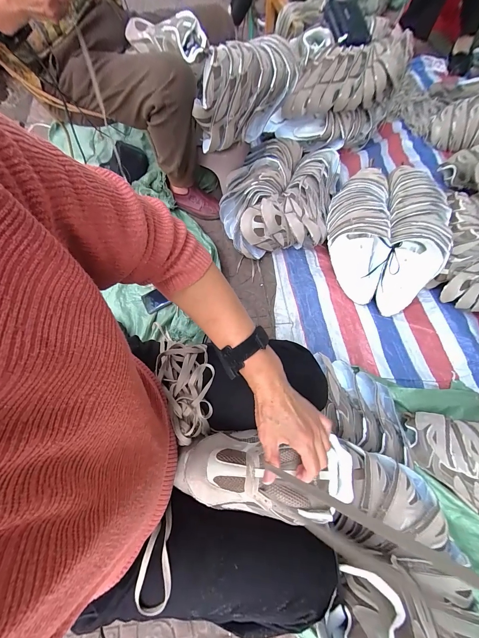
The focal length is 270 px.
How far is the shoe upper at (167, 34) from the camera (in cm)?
69.3
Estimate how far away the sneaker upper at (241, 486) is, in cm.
39.9
